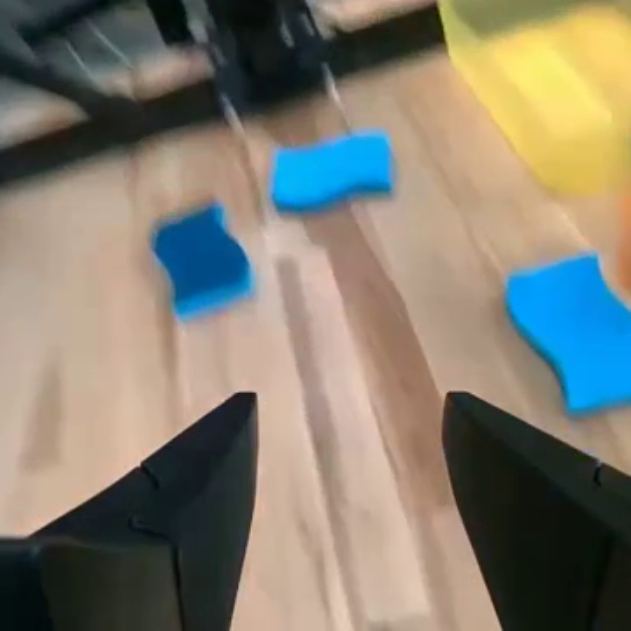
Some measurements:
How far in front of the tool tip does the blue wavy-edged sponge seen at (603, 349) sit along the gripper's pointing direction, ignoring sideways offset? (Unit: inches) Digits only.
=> 8.7
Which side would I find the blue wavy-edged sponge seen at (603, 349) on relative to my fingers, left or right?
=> right
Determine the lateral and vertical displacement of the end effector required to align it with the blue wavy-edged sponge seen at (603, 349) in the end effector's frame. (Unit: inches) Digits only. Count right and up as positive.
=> 6.7, -3.3
